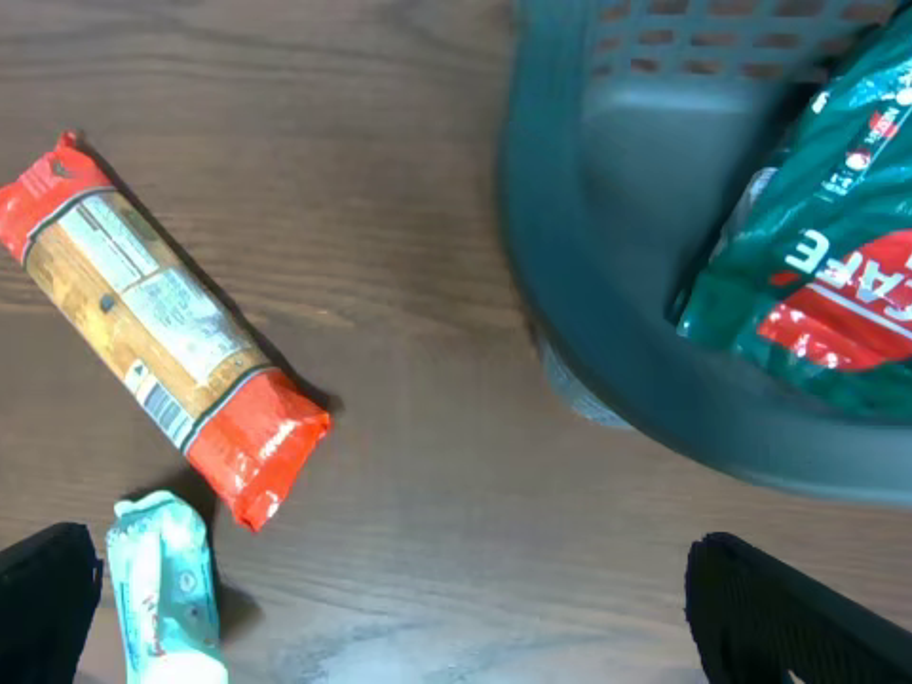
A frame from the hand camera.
If I put my fingers on the right side of the teal pack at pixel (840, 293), from the camera's view, are they between the teal pack and the red-ended packet at pixel (228, 409)?
No
Assuming the lens faces north, is the red-ended packet at pixel (228, 409) west or east of the teal pack?
West
After mirroring the image left-to-right, which would appear higher, the red-ended packet at pixel (228, 409) or the teal pack?
The teal pack
Scrolling through this picture from its upper end, which of the red-ended packet at pixel (228, 409) or the teal pack do you come across first?
The teal pack
